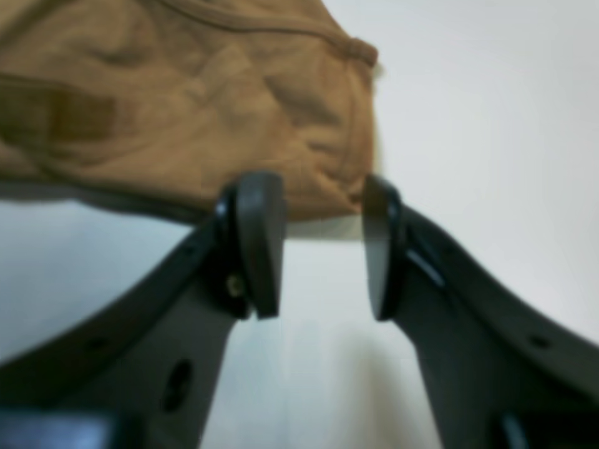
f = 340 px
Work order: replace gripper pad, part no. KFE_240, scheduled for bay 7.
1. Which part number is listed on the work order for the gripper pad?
KFE_240
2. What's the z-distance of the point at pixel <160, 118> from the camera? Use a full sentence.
The point at pixel <160, 118> has a depth from the camera of 177 millimetres.
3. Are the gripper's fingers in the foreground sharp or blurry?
Blurry
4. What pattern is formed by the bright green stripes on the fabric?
None; it's plain brown
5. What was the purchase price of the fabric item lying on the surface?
Unknown
